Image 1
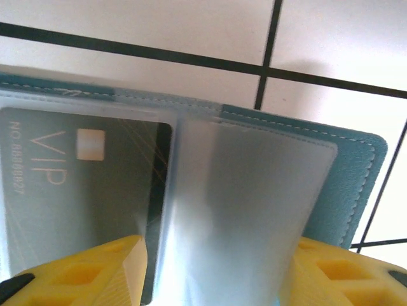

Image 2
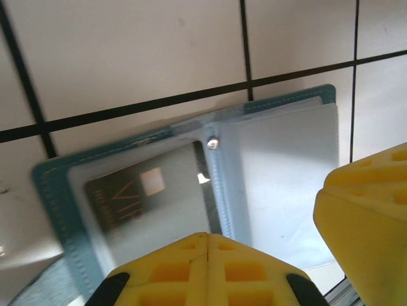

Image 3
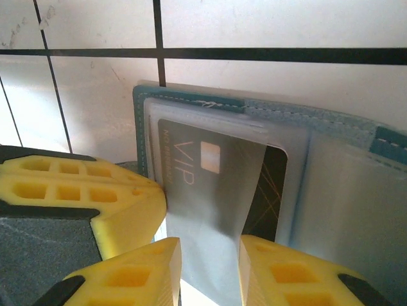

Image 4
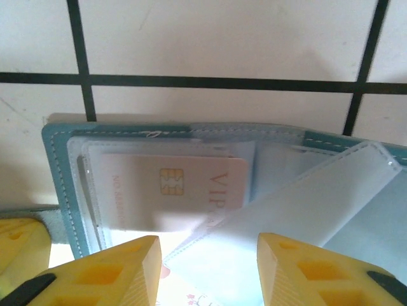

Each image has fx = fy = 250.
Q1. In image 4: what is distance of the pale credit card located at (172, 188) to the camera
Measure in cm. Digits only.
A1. 9.6

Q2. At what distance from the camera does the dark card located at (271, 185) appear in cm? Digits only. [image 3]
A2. 8.5

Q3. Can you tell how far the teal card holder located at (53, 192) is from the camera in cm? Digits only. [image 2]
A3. 9.5

